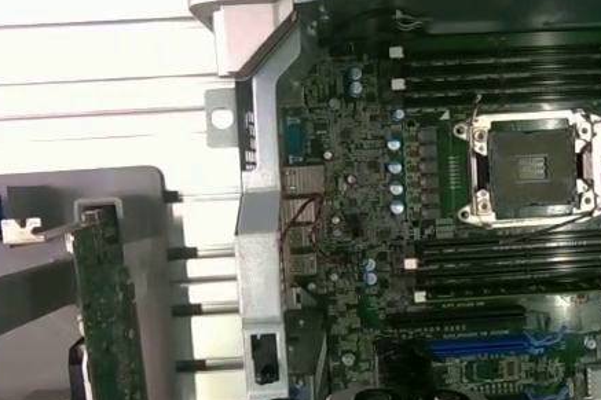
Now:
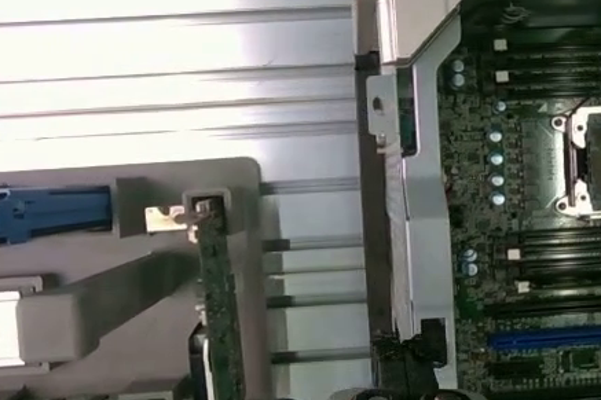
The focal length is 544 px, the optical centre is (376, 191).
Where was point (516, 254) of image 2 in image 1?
[413, 264]
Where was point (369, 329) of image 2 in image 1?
hidden
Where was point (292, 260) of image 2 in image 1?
[197, 268]
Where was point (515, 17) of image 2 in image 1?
[409, 24]
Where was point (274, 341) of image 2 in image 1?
[180, 349]
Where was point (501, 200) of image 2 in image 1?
[400, 208]
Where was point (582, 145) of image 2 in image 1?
[484, 152]
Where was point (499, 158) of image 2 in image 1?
[398, 167]
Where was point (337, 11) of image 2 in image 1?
hidden
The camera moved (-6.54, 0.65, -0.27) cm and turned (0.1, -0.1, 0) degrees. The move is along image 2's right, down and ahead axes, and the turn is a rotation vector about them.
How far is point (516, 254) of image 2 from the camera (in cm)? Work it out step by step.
In image 1: (413, 264)
Lens distortion: small
Corrected for the turn = (413, 264) rotated by (-0.1, 0.1, 0) degrees = (414, 265)
Shift in x = 414 − 516 = -102 px
Pixels from centre = 414 − 376 = 38 px
Depth = (focal length × move right − pixels from centre × move ahead) ÷ shift = (544 × (-6.54) − 38 × (-0.27)) ÷ (-102) = (-3557.76 − (-10.26)) ÷ (-102) = -3547.5 ÷ (-102) = 34.8 cm
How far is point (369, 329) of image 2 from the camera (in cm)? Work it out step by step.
In image 1: hidden, so can't triangulate
Estimated depth ≈ 36.7 cm
